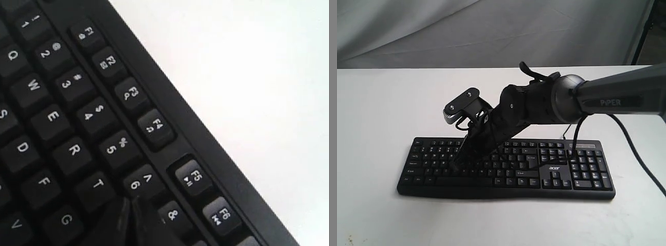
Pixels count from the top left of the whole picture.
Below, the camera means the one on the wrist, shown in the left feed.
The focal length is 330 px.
How far must the end effector travel sideways and vertically to aim directly at the keyboard at <46, 133>?
Answer: Left 0.037 m, up 0.027 m
